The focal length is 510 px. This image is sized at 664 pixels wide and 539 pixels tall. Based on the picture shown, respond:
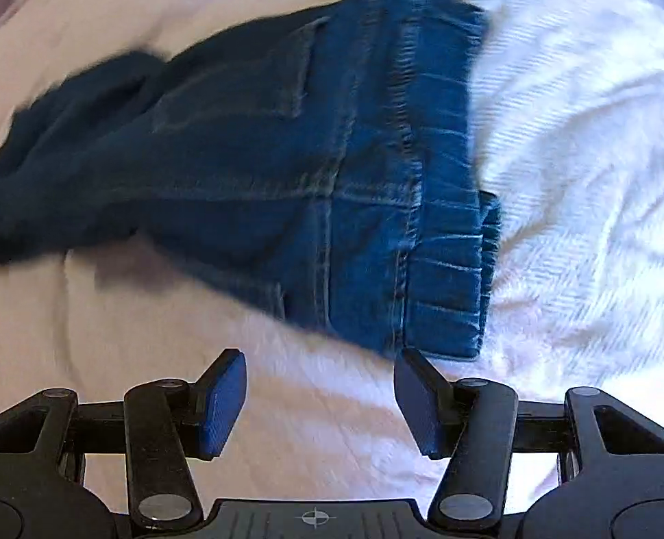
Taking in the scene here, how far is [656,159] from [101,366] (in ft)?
1.518

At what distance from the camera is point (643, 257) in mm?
298

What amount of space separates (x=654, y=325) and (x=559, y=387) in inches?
3.03

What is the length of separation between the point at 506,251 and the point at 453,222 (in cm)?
4.4

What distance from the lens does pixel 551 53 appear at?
1.132ft

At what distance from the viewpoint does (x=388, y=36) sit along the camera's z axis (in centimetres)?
36.3

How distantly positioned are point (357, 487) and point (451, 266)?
0.157 metres

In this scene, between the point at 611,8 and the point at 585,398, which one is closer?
the point at 585,398

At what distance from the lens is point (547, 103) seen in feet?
1.119

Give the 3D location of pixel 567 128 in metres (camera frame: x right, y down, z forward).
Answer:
(0.171, -0.099, 0.334)

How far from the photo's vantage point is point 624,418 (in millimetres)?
79

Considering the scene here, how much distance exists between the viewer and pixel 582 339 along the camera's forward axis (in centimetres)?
30.3

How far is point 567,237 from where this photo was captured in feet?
1.047

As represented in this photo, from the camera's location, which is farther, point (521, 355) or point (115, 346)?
point (115, 346)

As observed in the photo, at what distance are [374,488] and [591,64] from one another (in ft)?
1.127

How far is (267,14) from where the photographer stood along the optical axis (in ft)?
1.484

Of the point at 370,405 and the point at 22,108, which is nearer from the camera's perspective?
the point at 370,405

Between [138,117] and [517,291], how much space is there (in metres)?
0.355

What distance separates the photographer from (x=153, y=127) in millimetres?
414

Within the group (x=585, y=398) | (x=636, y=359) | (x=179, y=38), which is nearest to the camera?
(x=585, y=398)

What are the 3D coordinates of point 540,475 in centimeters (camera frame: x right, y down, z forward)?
(12.2, 12.1, 26.6)

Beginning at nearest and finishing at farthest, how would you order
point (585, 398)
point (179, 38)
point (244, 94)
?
point (585, 398) → point (244, 94) → point (179, 38)

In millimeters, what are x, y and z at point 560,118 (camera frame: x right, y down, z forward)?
(168, -108, 336)
